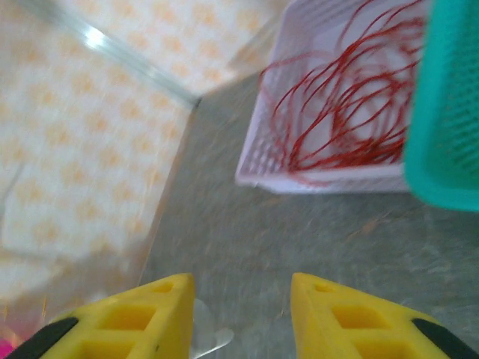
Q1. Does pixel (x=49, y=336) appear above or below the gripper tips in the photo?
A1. below

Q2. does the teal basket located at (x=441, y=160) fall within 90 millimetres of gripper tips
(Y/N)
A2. N

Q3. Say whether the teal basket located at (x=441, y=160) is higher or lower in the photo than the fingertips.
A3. higher

